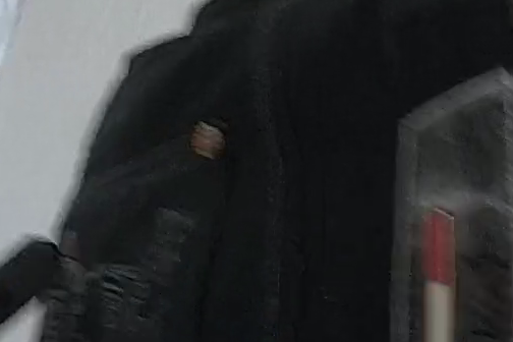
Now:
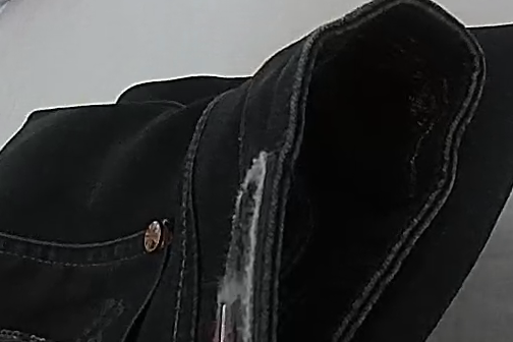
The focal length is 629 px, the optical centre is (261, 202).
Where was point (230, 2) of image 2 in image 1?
out of view
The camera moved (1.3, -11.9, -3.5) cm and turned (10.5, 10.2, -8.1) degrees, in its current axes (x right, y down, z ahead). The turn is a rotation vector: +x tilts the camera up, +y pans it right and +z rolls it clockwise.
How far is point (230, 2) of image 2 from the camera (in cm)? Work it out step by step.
Match in image 1: out of view, so can't triangulate
Estimated depth ~ 49.1 cm
